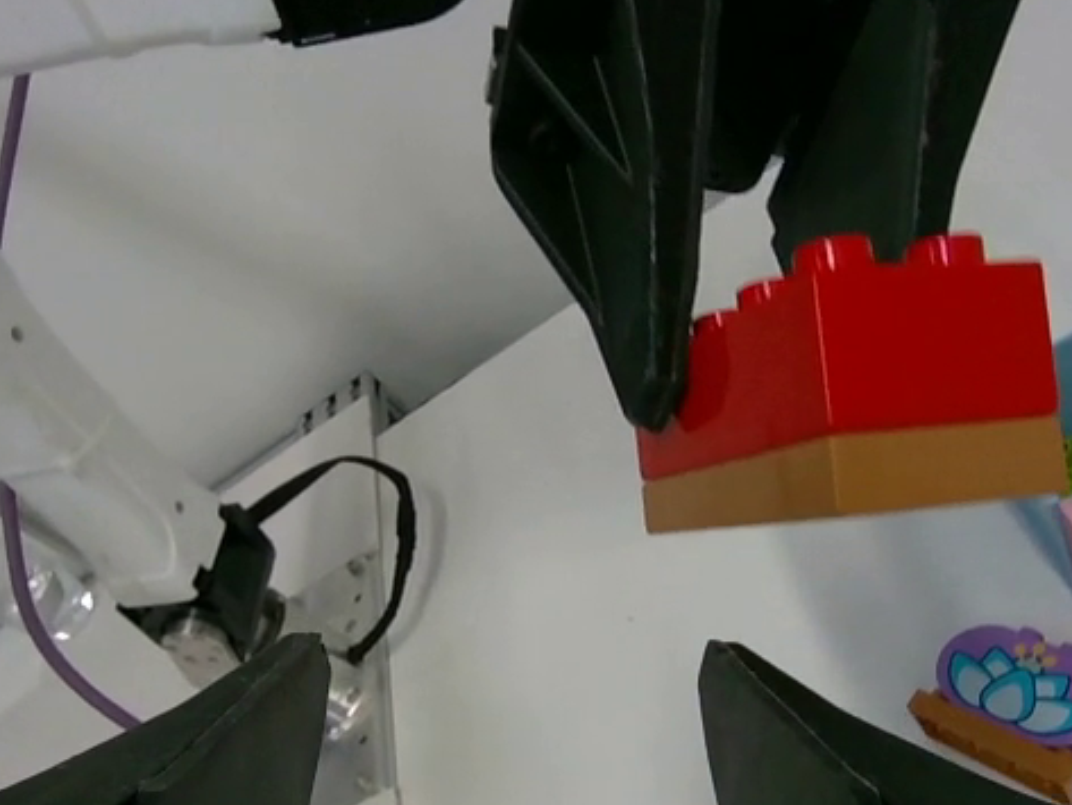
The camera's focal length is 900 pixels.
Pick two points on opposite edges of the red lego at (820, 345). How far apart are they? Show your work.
Physical size ≈ 4.6 cm
Endpoints: (690, 367), (1046, 309)
Size in the image = √((1046 - 690)² + (367 - 309)²) = 361 px
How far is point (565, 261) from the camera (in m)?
0.16
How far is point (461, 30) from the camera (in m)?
0.65
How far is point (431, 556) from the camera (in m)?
0.64
